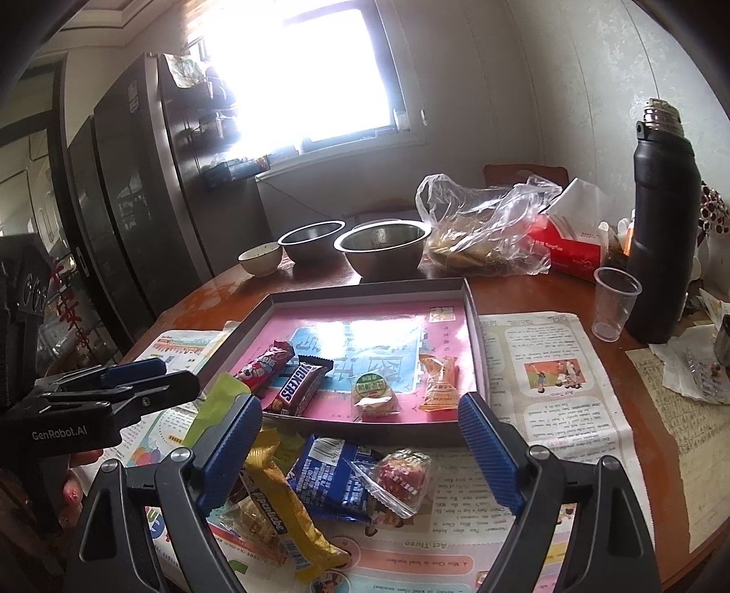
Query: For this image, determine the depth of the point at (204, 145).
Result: about 0.845m
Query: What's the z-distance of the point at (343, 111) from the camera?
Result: about 1.159m
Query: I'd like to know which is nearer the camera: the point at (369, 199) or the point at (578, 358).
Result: the point at (578, 358)
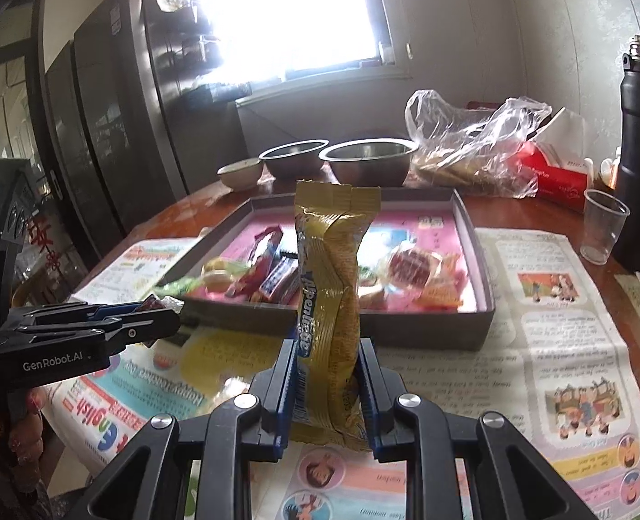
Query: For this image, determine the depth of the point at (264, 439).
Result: about 0.065m
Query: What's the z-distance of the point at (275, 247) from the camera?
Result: about 0.306m
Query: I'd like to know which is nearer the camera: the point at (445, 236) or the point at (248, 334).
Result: the point at (248, 334)
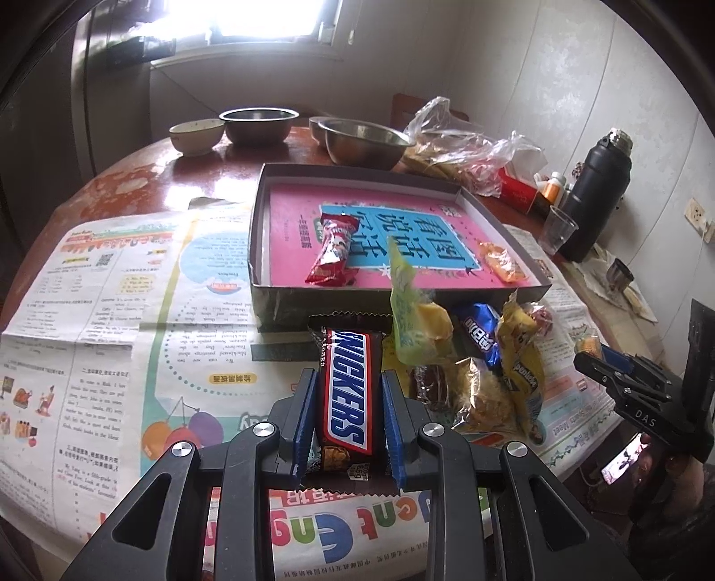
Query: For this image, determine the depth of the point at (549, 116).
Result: about 0.652m
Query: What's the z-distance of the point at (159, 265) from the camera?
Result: about 0.211m
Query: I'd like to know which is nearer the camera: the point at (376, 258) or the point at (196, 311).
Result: the point at (196, 311)
